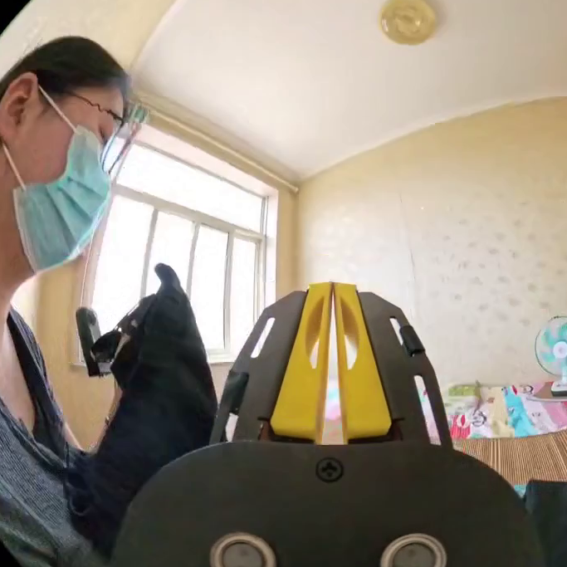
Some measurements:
With point (x=484, y=255) as zero, what's the depth of point (x=149, y=242)?
0.51 m.
Camera-to-point (x=166, y=232) range?
1.89 m.
distance from camera to point (x=492, y=343)?
1.13 m.
Given point (x=482, y=190) and point (x=375, y=207), return the one farther from the camera.
Point (x=375, y=207).
Give the depth of point (x=389, y=238) relative to the camera.
1.88 m.
In three-dimensional space, how far apart are point (x=166, y=232) and point (x=492, y=343)?
2.68 m.
Compute the norm of the vector from point (x=482, y=190) to point (x=389, y=238).
0.90 m.
